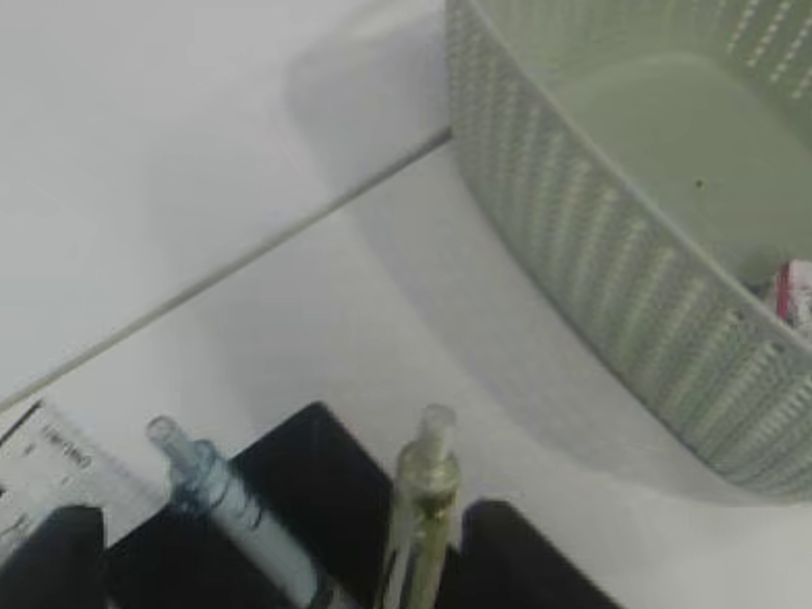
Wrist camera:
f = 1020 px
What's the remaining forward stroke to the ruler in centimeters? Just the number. 5.9
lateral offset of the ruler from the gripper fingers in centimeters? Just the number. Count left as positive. +4.2
